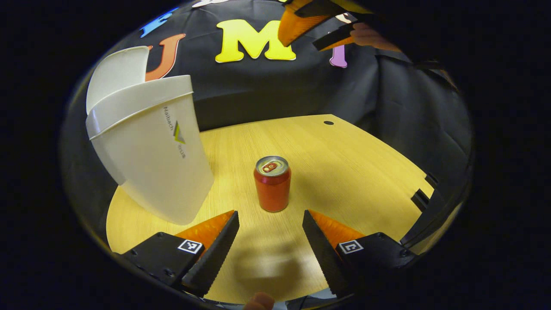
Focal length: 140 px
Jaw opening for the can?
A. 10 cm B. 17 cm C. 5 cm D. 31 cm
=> C
